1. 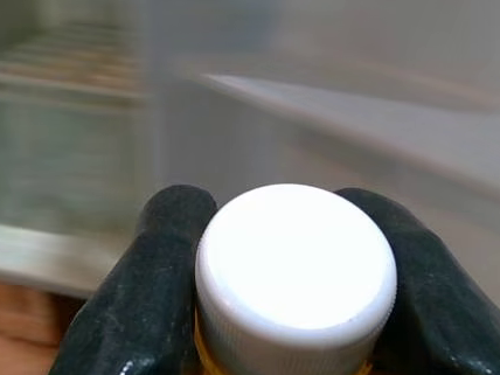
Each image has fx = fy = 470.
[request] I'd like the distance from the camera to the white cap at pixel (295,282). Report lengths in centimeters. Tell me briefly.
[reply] Depth: 6.3 centimeters.
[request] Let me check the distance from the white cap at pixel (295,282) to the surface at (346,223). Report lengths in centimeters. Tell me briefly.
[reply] ~1.4 centimeters
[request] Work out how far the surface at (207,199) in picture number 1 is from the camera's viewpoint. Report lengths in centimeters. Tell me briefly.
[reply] 8.3 centimeters, roughly.
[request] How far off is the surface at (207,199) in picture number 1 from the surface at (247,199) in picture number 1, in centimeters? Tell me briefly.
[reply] I get 1.1 centimeters.
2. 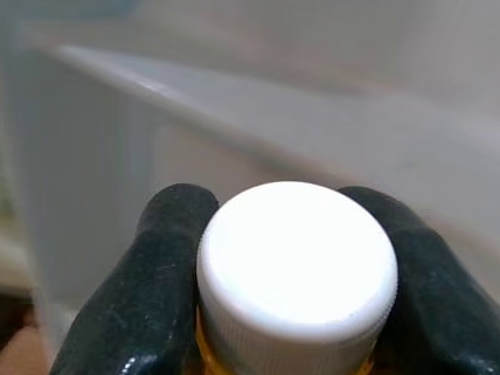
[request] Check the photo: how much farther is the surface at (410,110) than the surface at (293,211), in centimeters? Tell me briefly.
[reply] Roughly 12.5 centimeters.
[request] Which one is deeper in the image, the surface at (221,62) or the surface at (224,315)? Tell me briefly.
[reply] The surface at (221,62) is further.
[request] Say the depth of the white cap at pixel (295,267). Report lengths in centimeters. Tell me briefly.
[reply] 6.4 centimeters.
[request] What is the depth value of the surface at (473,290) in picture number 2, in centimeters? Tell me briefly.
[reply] Close to 6.4 centimeters.
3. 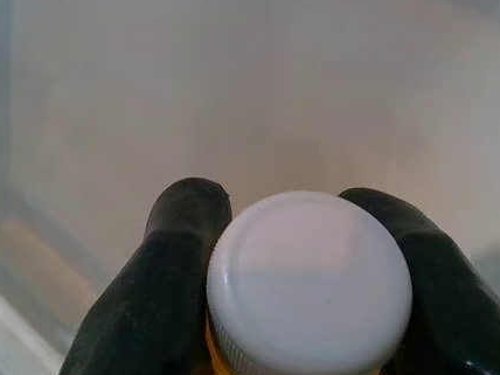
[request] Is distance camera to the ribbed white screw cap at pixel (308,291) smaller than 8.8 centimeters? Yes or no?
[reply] Yes.
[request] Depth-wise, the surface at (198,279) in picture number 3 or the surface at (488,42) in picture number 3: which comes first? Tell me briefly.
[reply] Pretty sure it's the surface at (198,279) in picture number 3.
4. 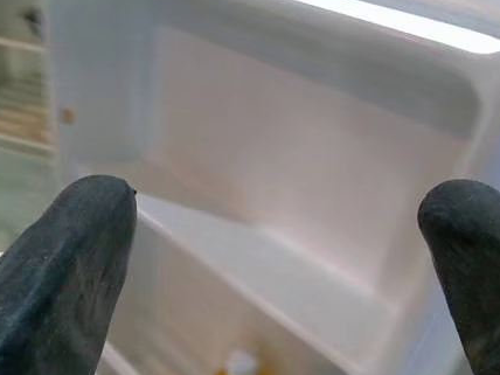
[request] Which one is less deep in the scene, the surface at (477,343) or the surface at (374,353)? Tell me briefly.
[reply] Should be the surface at (477,343).
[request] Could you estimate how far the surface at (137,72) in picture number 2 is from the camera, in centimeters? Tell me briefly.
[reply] Depth: 21.1 centimeters.
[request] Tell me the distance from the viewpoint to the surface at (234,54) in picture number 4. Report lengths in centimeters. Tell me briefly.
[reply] Depth: 35.5 centimeters.
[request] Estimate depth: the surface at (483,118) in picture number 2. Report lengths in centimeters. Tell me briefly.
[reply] About 18.5 centimeters from the camera.
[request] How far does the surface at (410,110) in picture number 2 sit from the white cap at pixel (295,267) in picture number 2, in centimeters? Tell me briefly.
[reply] Roughly 15.2 centimeters.
